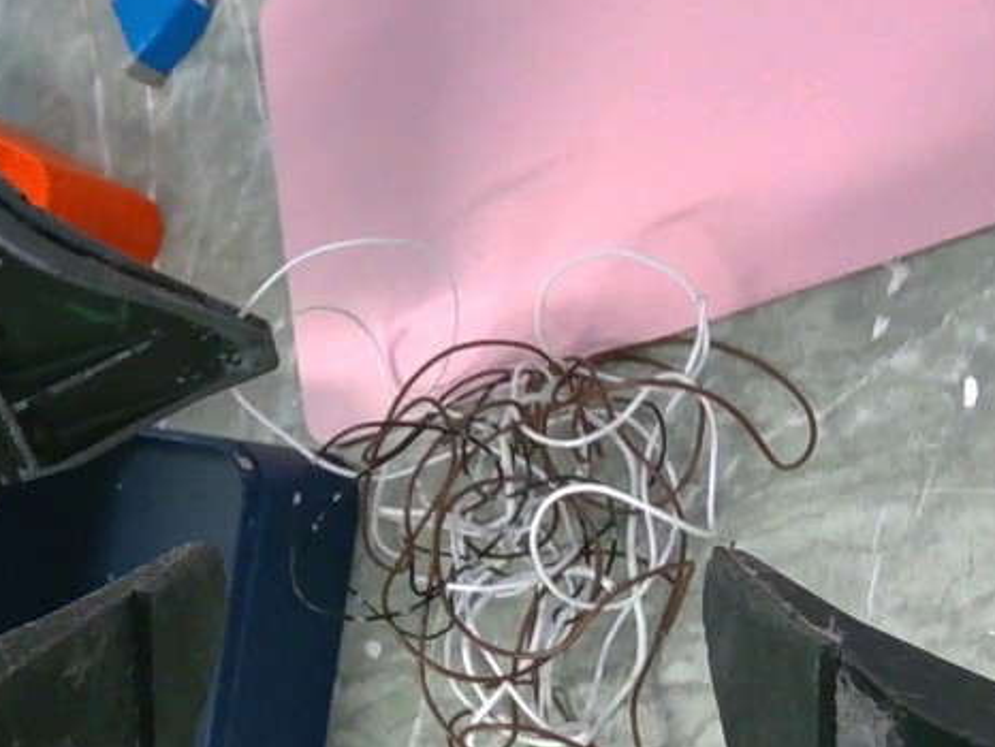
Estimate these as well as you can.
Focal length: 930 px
how far away is the navy tray at pixel <182, 491> from the camera in this shot
Answer in cm. No need to be exact.
42 centimetres.

Check: the navy tray at pixel <182, 491> lies to the left of the end effector?
Yes.

